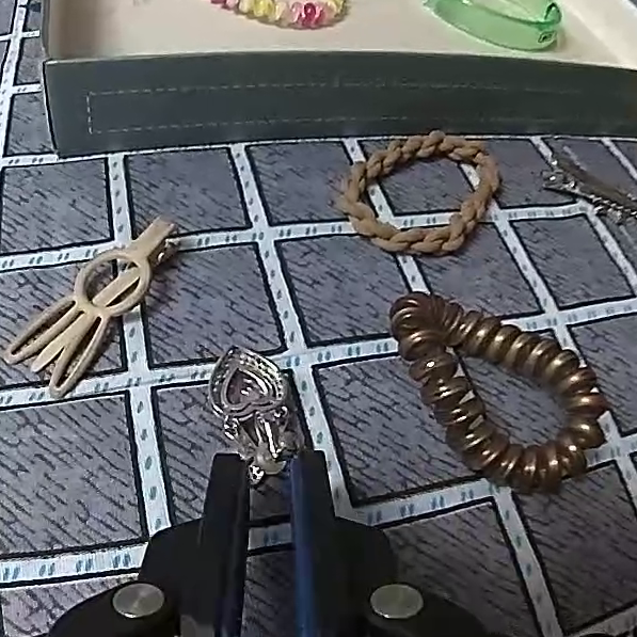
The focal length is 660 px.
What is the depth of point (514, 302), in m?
0.182
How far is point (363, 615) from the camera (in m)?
0.075
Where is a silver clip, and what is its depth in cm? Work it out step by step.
Position in the image: (249, 389)
Edge pixels: (221, 430), (286, 392)
Apparent size = √((286 − 221)² + (430 − 392)²) = 75 px
Actual size ≈ 1.8 cm
Depth = focal length × actual size / apparent size = 660 × 1.8 / 75 = 15.8 cm
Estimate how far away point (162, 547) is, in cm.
9.2
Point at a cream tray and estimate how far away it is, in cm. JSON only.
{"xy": [142, 62], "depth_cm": 17.7}
